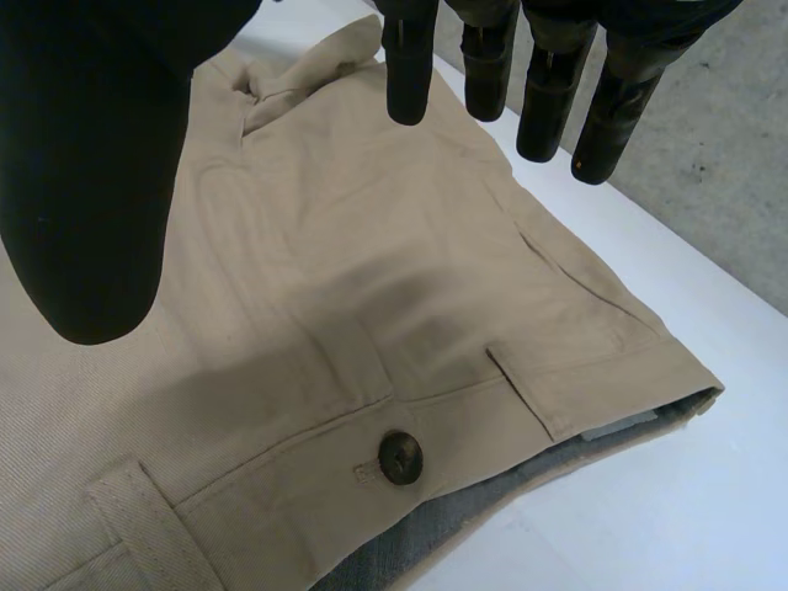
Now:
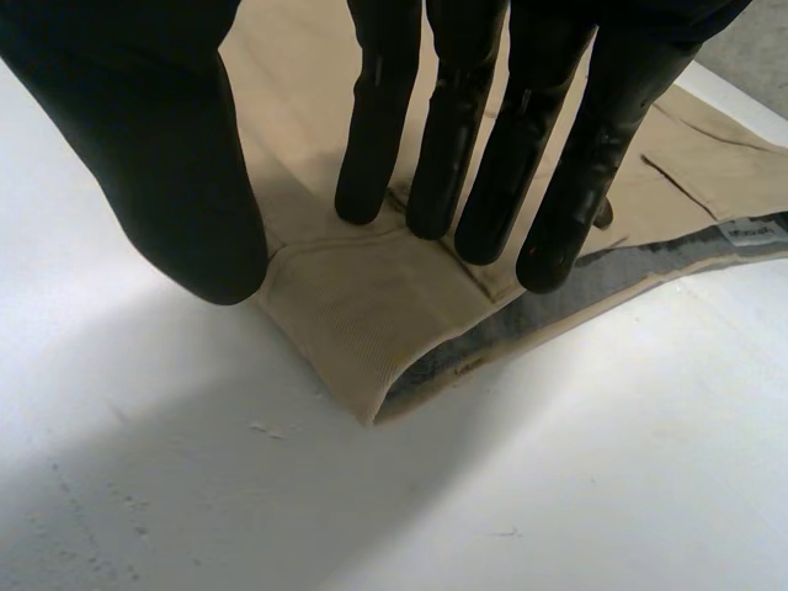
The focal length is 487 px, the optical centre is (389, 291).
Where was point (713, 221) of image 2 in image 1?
[550, 442]
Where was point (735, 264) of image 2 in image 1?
[583, 465]
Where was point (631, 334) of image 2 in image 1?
out of view
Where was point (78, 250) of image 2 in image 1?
out of view
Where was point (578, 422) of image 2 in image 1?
out of view
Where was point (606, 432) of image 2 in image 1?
out of view
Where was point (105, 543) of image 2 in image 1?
out of view
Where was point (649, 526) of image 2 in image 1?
out of view
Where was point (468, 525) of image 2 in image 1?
out of view
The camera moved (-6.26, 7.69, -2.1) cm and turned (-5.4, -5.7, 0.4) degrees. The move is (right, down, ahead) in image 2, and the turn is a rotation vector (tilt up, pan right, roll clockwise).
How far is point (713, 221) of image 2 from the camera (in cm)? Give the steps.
In image 1: (550, 442)
Lens distortion: small
Corrected for the turn = (550, 442) rotated by (5.4, 5.7, -0.4) degrees = (602, 396)
Shift in y = 396 - 221 = 175 px
Pixels from centre = 396 - 291 = 105 px
Depth = (focal length * move down - pixels from centre * move ahead) / shift = (487 * 7.69 - 105 * (-2.1)) / 175 = (3745.03 - (-220.5)) / 175 = 3965.53 / 175 = 22.7 cm
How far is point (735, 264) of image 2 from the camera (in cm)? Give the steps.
In image 1: (583, 465)
Lens distortion: small
Corrected for the turn = (583, 465) rotated by (5.4, 5.7, -0.4) degrees = (636, 420)
Shift in y = 420 - 264 = 156 px
Pixels from centre = 420 - 291 = 129 px
Depth = (focal length * move down - pixels from centre * move ahead) / shift = (487 * 7.69 - 129 * (-2.1)) / 156 = (3745.03 - (-270.9)) / 156 = 4015.93 / 156 = 25.7 cm
